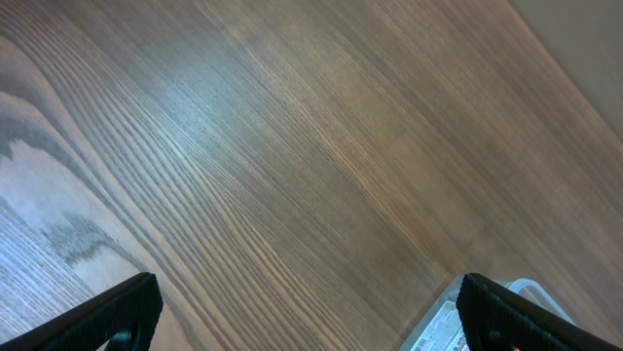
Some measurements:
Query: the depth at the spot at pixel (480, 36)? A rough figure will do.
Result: 45 centimeters.
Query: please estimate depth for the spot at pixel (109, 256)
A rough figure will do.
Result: 31 centimeters.
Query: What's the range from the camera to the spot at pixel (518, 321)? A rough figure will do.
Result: 7 centimeters.
